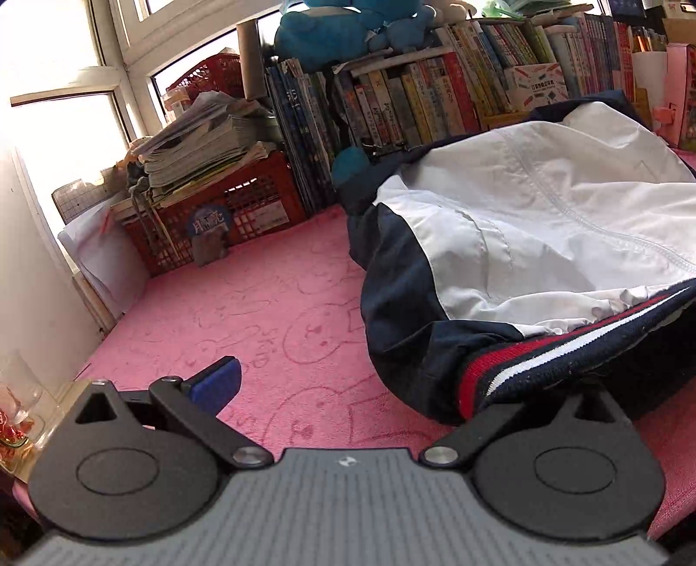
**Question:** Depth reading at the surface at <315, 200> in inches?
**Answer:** 22.5 in

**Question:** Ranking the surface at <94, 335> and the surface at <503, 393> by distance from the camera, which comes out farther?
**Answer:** The surface at <94, 335>

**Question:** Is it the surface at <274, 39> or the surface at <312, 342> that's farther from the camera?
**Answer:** The surface at <274, 39>

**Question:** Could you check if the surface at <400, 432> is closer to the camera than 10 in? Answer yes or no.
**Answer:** Yes

